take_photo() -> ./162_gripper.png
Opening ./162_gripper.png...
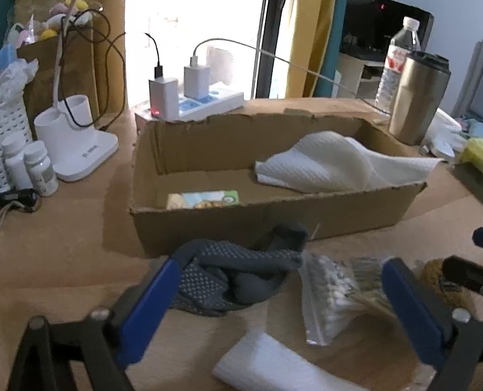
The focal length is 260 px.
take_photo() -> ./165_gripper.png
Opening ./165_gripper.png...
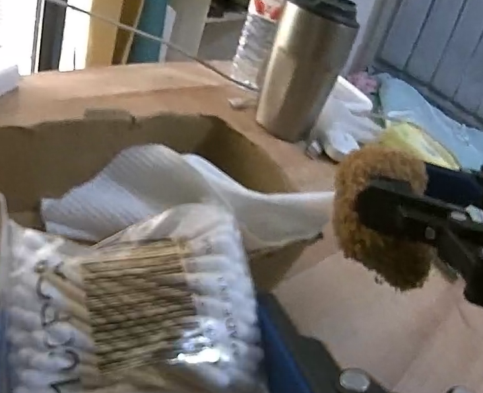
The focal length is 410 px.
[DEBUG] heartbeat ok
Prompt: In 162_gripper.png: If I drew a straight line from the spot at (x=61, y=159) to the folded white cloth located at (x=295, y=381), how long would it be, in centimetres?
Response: It comes to 34.4 centimetres.

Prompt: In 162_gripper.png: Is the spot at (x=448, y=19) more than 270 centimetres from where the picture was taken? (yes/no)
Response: no

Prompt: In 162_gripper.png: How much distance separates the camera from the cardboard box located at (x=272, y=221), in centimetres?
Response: About 18.8 centimetres.

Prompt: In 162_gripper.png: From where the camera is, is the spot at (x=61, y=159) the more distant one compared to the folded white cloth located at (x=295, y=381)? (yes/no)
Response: yes

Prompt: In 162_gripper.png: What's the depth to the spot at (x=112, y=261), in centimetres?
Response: 20.4 centimetres from the camera.

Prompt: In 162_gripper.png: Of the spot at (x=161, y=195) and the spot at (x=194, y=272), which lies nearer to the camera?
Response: It looks like the spot at (x=194, y=272) is nearer.

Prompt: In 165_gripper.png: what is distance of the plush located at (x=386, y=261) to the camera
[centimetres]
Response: Roughly 18.1 centimetres.

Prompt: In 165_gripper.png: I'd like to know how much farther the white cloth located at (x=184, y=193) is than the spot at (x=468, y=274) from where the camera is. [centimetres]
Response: 11.8 centimetres behind.

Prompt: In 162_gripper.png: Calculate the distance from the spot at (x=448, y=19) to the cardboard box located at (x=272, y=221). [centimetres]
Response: Roughly 217.3 centimetres.

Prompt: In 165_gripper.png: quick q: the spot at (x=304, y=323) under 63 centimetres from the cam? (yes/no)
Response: yes

